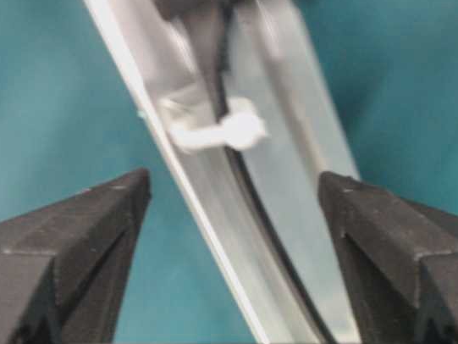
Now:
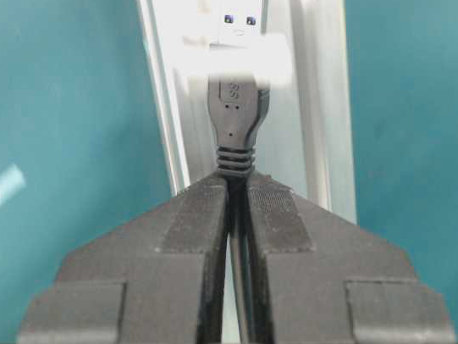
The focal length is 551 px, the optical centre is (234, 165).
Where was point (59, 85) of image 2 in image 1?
out of view
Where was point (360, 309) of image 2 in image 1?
out of view
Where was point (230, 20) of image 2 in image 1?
out of view
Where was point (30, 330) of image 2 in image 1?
out of view
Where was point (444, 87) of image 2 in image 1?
out of view
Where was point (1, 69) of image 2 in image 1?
out of view
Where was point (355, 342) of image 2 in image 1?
out of view
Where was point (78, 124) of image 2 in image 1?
out of view
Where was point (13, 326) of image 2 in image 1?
out of view
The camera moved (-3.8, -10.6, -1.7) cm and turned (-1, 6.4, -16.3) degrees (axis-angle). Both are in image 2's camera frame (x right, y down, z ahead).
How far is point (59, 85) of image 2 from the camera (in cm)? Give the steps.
Match in image 1: out of view, so can't triangulate
Depth by eye ~ 17.2 cm
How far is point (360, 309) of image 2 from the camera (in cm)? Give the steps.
Match in image 1: out of view, so can't triangulate
Depth by eye ~ 7.2 cm
